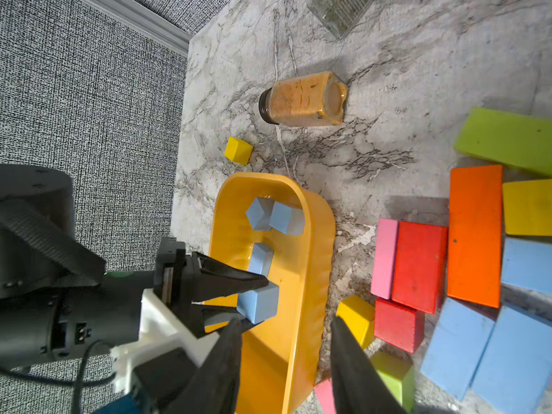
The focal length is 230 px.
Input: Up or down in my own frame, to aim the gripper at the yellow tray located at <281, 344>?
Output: down
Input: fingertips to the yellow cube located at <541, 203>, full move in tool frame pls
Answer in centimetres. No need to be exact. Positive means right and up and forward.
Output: 15, 3, 6
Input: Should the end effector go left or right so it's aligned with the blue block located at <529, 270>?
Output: right
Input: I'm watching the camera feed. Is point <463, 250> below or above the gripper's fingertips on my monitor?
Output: above
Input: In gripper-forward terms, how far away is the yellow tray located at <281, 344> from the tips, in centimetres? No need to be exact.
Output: 13
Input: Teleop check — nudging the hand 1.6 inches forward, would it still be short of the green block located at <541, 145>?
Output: yes
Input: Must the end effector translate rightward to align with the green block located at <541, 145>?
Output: yes
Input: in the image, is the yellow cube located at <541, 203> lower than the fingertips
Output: no
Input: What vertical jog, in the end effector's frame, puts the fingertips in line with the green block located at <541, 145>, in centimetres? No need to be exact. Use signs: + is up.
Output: 5
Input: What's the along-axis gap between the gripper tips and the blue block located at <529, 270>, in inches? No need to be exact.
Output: 2
